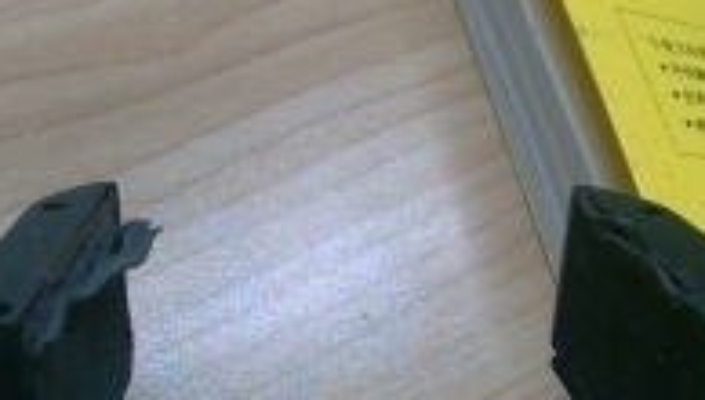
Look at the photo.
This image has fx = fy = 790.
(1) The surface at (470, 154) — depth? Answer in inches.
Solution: 6.5 in.
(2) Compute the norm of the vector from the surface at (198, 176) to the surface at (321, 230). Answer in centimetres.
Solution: 2.4 cm.
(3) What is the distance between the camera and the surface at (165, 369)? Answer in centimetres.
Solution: 12.1 cm.
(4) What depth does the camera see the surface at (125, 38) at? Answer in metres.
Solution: 0.153 m.
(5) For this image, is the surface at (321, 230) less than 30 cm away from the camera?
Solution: Yes.
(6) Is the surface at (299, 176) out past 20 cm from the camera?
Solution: No.
